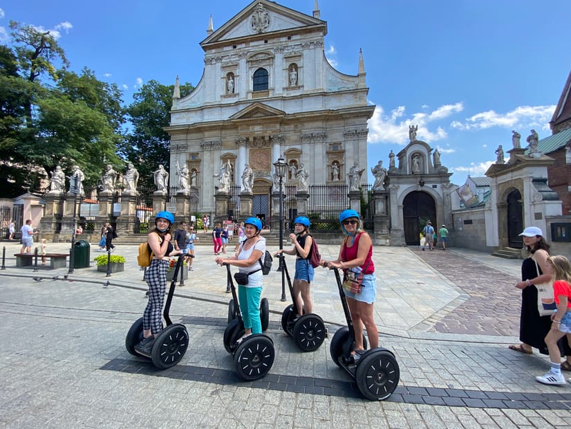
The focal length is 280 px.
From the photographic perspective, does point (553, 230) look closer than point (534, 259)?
No

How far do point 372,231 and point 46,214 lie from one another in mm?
22816

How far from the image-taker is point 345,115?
3034 cm

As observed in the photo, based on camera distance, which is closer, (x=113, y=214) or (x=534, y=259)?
(x=534, y=259)

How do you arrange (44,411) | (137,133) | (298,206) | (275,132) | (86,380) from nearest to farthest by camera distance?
(44,411), (86,380), (298,206), (275,132), (137,133)

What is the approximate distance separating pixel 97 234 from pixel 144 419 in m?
19.9

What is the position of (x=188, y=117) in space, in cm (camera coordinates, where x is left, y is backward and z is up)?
(1198, -3448, 1193)

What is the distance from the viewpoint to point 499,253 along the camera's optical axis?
46.5 feet

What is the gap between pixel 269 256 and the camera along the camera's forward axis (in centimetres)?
367

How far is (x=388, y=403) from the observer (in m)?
2.79

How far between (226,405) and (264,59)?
36.5m

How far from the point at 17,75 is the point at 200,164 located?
17.8 m

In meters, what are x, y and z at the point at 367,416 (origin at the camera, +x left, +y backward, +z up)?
(-0.75, -2.57, -1.84)

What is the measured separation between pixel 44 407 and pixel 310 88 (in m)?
33.7

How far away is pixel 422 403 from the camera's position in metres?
2.80

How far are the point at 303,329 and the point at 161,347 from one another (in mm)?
1763

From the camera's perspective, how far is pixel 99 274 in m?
9.25

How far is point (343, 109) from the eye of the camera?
30.2 m

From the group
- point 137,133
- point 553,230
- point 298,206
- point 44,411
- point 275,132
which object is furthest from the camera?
point 137,133

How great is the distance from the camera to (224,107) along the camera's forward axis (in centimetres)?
3340

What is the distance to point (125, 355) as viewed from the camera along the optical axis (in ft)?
12.2

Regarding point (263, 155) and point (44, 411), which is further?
point (263, 155)

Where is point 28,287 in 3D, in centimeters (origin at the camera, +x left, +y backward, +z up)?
(696, -760, -197)
